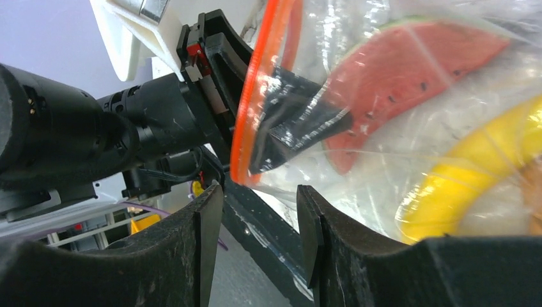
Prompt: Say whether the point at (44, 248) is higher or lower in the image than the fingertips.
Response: lower

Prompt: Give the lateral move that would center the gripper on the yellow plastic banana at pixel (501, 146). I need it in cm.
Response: 13.9cm right

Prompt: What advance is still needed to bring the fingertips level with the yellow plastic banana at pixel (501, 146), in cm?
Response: about 2.2cm

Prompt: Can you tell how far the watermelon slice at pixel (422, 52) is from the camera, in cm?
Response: about 17.4cm

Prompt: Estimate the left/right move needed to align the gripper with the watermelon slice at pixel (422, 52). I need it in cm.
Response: 10.2cm right

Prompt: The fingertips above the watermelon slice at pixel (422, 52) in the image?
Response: no

